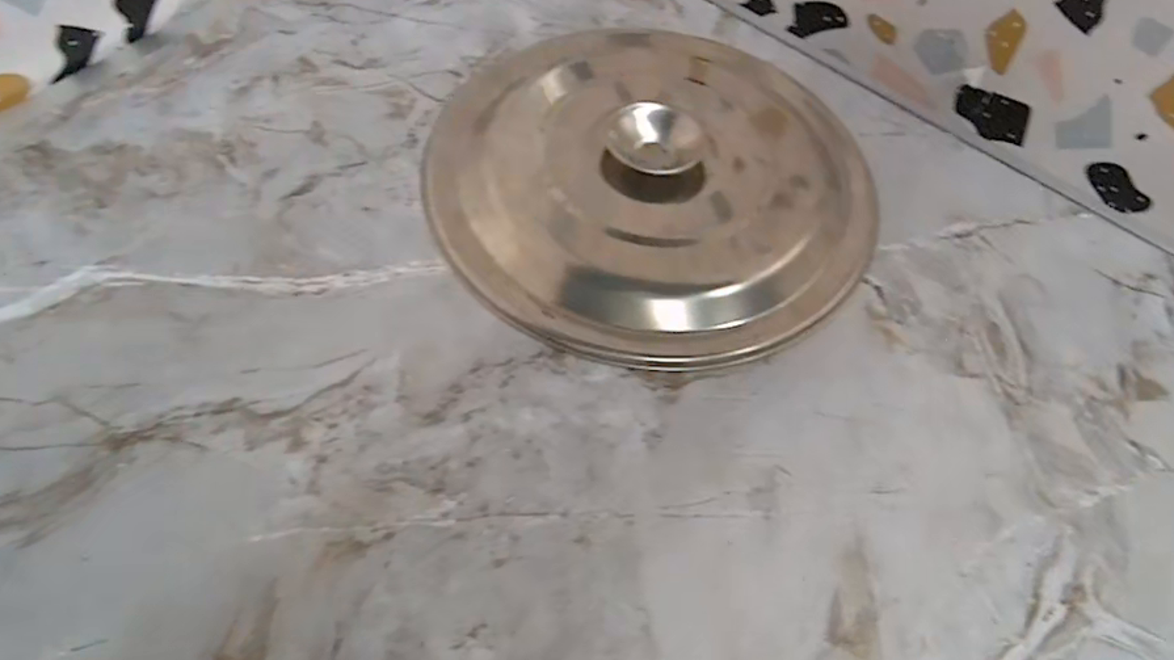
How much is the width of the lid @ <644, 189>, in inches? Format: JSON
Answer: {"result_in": 10.2}
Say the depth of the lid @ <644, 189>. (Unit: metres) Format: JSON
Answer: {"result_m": 0.485}
